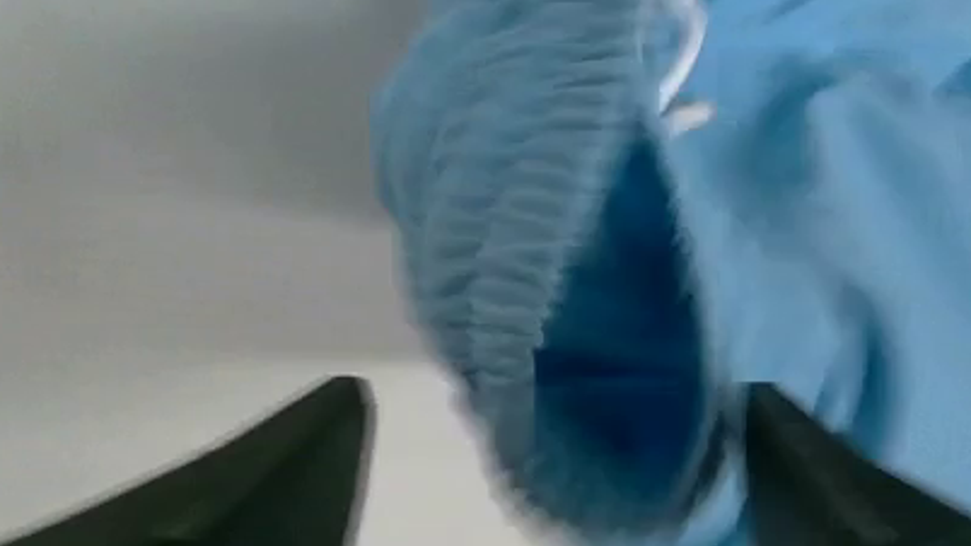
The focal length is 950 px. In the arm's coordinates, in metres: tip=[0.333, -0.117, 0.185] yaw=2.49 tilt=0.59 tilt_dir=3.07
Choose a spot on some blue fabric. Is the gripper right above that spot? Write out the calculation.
Blue fabric: pixel (894, 8)
Going straight down, the gripper lands at: (283, 76)
Gap right in the image: about 0.189 m
Gap up in the image: about 0.006 m
Image right, in the arm's axes = (cos(yaw), sin(yaw)) = (cos(2.49), sin(2.49)) = (-0.795, 0.606)
Image up, in the arm's axes = (-sin(yaw), cos(yaw)) = (-0.606, -0.795)
Move = gap right * image right + gap up * image up = 0.189 * (-0.795, 0.606) + 0.006 * (-0.606, -0.795) = (-0.154, 0.110) m
Target = tip + move = (0.333, -0.117) + (-0.154, 0.110) = (0.179, -0.007) m
Distance to move = sqrt((-0.154)^2 + 0.110^2) = 0.189 m
Lined up (within 0.02 m)? 0.189 >= 0.02, so no
